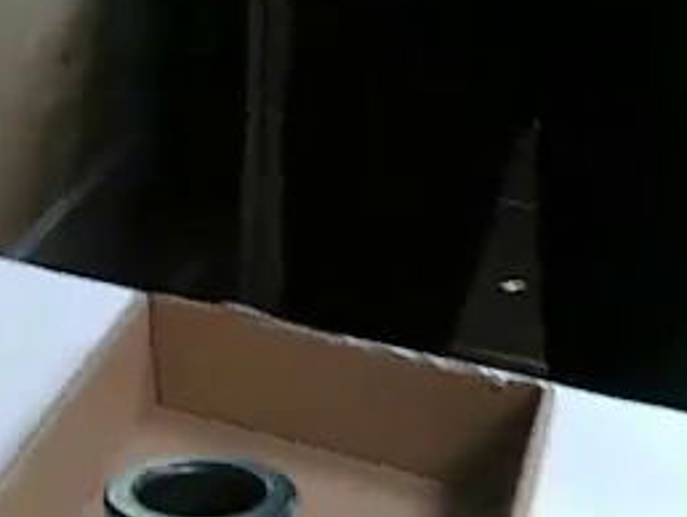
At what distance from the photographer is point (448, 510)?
1.396 feet

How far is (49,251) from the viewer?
1548 millimetres

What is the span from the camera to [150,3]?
167.4 cm

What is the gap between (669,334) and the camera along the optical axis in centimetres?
91.3

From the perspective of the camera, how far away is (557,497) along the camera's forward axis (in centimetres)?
43.9

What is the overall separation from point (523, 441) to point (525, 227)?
887 millimetres

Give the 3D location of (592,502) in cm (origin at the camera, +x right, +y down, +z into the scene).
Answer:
(9.0, 8.9, 43.9)

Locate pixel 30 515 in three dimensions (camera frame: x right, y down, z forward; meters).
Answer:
(-0.099, 0.081, 0.369)

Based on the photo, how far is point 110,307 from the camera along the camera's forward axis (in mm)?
525

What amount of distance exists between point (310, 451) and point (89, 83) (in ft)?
3.93

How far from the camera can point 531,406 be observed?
413mm

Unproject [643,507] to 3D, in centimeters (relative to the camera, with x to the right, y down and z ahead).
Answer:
(10.8, 9.0, 43.9)

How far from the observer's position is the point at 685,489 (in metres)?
0.45

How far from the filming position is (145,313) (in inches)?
17.20
